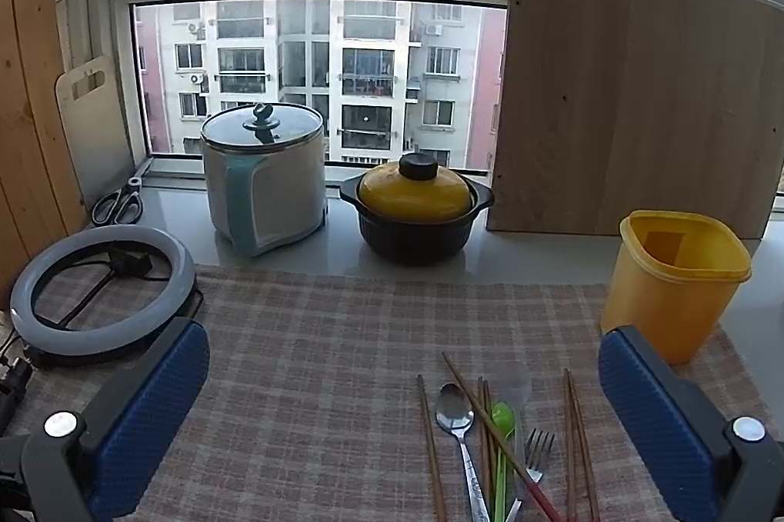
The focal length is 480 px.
Pushing the white kettle from its left side in the image, would it travel toward the middle or the edge of the photo? the middle
To set a sponge in the same half of the image as the white kettle, should the robot put it in the left or right half? left
If the yellow bin at <657, 297> were knocked straight sideways toward the farther of the photo's left and right edges, which edge would it head for, left or right? left
